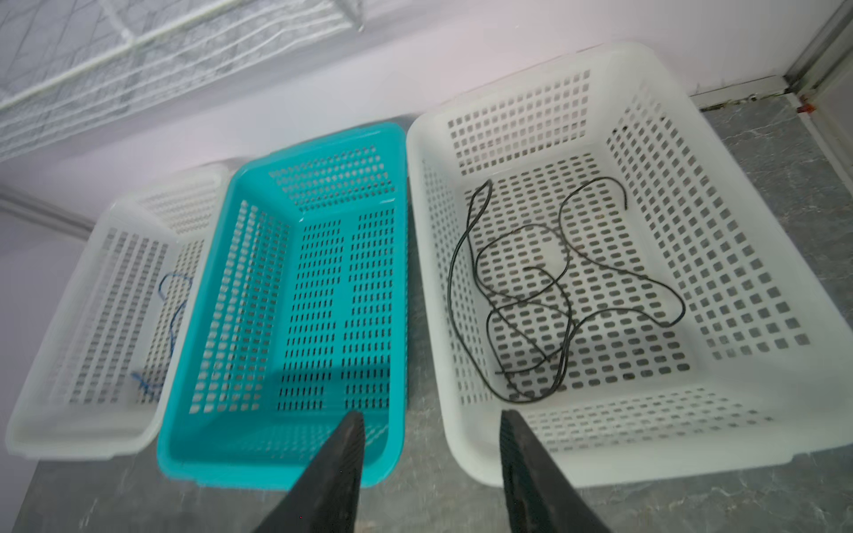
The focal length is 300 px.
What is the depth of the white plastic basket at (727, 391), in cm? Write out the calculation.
Real size ~ 35.8 cm
Edges: (602, 46), (661, 477)
Size in the image = sqrt((661 - 602)**2 + (477 - 46)**2) = 435 px
Depth = focal length * real size / size in the image = 300 * 35.8 / 435 = 24.7 cm
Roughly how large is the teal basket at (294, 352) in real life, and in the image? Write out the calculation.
Real size ~ 35.8 cm
Edges: (281, 489), (284, 150)
Size in the image = sqrt((284 - 281)**2 + (489 - 150)**2) = 339 px
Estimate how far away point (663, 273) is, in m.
0.306
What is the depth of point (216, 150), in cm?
45.7
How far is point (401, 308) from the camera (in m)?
0.271
